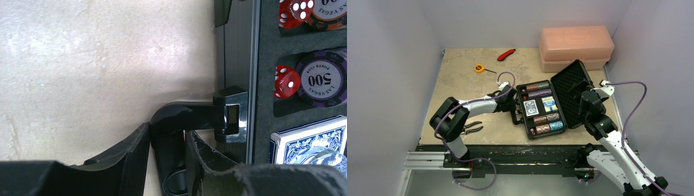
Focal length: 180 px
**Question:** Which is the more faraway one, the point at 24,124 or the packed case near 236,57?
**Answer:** the point at 24,124

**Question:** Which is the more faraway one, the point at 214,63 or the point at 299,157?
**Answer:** the point at 214,63

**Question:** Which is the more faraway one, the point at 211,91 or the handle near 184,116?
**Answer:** the point at 211,91

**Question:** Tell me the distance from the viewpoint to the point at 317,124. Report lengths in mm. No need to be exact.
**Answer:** 113mm

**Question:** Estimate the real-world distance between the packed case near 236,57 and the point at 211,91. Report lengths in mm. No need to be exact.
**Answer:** 55mm

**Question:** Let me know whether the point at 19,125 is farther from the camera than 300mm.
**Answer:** no

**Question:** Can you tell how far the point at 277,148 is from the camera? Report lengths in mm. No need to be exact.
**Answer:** 109mm

